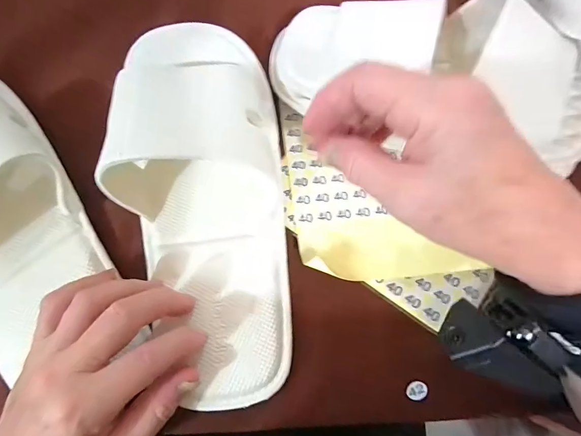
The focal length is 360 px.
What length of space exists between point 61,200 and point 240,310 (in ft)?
0.48

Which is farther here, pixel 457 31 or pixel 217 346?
pixel 457 31

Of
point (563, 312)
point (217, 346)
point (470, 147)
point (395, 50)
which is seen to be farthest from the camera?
point (395, 50)

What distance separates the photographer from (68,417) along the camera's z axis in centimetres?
16.3

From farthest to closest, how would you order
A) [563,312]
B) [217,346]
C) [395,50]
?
[395,50] > [217,346] > [563,312]

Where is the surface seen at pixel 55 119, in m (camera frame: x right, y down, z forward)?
(-0.193, -0.081, 0.285)

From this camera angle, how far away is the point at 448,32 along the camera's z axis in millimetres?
270

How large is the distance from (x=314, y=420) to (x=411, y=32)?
0.27 metres

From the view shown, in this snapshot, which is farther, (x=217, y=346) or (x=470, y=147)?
(x=217, y=346)

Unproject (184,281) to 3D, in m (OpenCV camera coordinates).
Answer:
(-0.071, 0.042, 0.237)

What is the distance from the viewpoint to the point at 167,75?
247mm

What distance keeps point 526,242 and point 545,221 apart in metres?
0.01

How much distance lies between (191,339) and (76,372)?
59 mm

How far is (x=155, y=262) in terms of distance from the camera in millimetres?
243

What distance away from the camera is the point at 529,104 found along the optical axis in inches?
9.33

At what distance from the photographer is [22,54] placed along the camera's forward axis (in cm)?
30.6

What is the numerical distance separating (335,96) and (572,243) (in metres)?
0.11

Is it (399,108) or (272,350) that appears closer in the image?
(399,108)

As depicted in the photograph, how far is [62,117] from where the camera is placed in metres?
0.29

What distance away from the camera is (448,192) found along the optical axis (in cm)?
15.0

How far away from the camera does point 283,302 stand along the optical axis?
0.781ft

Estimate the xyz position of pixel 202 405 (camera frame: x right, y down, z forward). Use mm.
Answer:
(-54, 115, 219)
